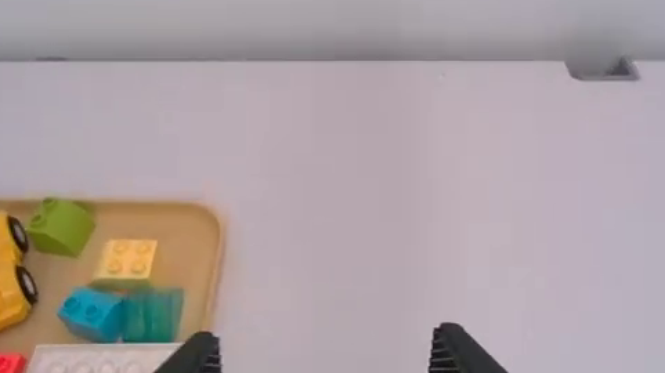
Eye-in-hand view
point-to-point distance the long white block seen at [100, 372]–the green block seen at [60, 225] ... 4.7 inches
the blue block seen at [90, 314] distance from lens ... 13.3 inches
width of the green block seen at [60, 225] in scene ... 1.7 inches
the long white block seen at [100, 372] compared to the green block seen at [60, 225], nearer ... The long white block
